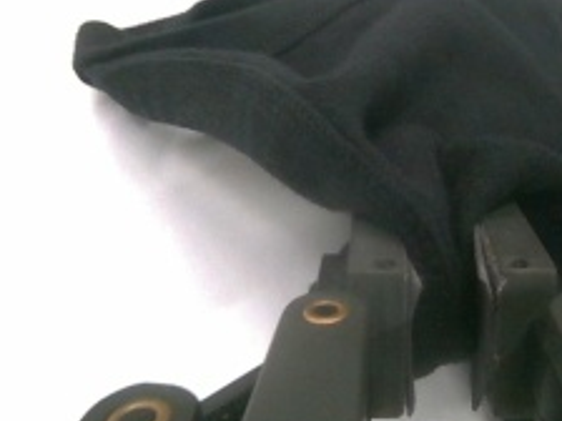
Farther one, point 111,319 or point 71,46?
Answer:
When point 111,319 and point 71,46 are compared by camera distance, the farther is point 71,46.
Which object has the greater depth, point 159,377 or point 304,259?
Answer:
Depth comparison of point 159,377 and point 304,259: the farther is point 304,259.
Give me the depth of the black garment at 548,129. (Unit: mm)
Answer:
The z-distance from the camera to the black garment at 548,129 is 172 millimetres.
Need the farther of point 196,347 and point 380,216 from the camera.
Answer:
Of point 196,347 and point 380,216, the camera is farther from point 196,347.
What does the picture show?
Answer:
A robot gripper's dark jaws are at a piece of dark, folded fabric over a white surface.
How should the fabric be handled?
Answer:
Grip a fold and lift gently.
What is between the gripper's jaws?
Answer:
A fold of dark fabric is between the jaws.
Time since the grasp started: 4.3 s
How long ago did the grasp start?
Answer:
4.3 s ago
